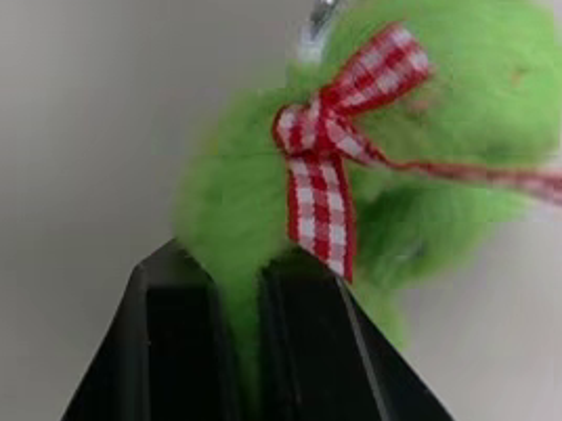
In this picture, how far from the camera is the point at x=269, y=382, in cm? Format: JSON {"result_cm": 7.4}
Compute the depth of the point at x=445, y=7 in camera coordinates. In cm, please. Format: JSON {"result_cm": 10.4}
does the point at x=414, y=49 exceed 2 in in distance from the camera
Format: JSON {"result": true}
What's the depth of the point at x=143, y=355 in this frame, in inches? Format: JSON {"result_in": 2.8}
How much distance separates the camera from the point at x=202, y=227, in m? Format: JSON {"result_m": 0.089}
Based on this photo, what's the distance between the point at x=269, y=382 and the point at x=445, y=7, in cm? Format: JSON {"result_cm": 5.4}
